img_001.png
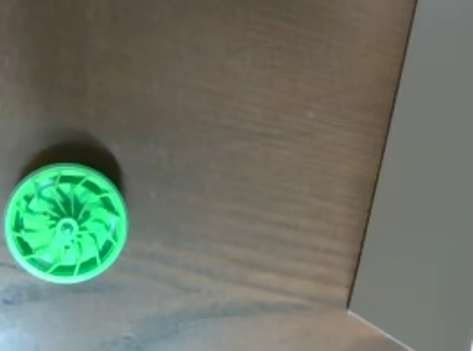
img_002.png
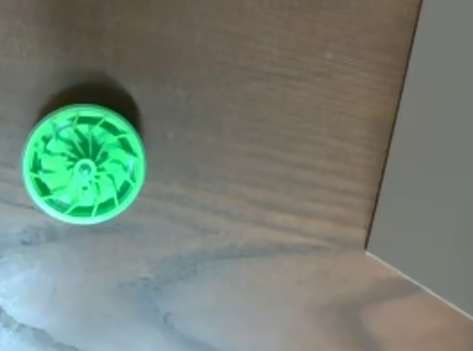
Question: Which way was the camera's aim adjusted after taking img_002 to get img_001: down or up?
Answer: up

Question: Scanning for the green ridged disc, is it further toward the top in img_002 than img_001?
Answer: yes

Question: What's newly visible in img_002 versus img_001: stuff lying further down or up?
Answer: down

